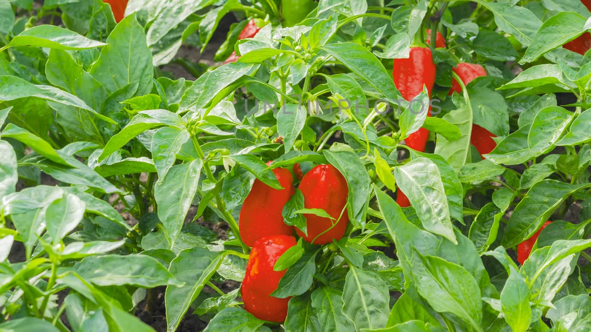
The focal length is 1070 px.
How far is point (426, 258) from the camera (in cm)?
119.6
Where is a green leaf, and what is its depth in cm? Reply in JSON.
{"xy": [126, 270], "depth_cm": 113.3}
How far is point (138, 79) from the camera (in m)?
1.515
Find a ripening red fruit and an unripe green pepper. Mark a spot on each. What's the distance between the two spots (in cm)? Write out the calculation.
Ripening red fruit: at (266, 279), depth ≈ 129.8 cm
Unripe green pepper: at (295, 2), depth ≈ 174.5 cm
Gap in the image plane ≈ 37.8 cm
Depth gap = 174.5 − 129.8 = 44.7 cm
Distance = √(gap in the image plane² + depth gap²) = √(37.8² + 44.7²) = 58.5 cm
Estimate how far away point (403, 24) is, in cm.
151.2
